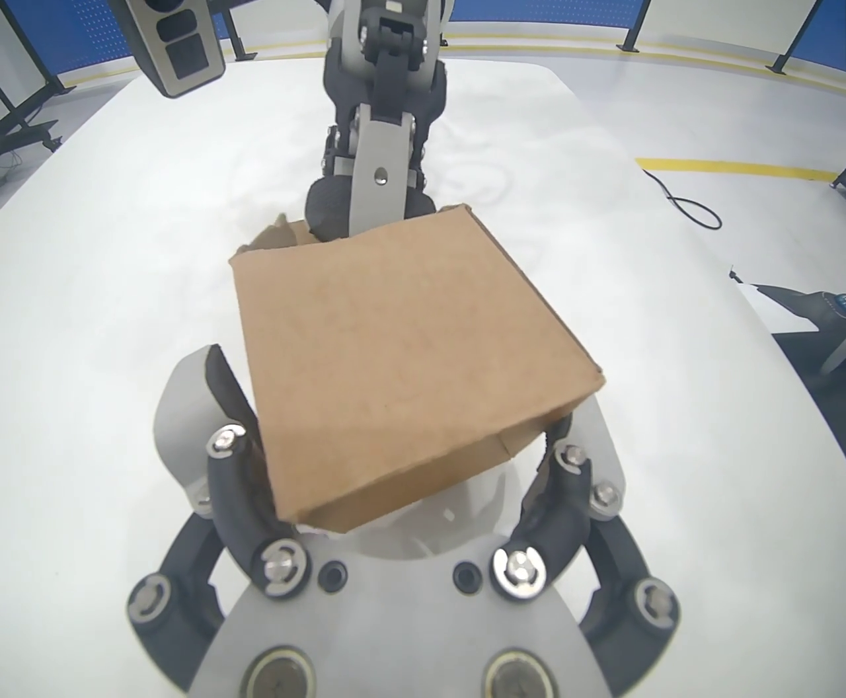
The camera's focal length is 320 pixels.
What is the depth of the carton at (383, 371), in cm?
8.4
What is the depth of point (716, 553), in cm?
12.3
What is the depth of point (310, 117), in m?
0.323
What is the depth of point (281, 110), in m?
0.333
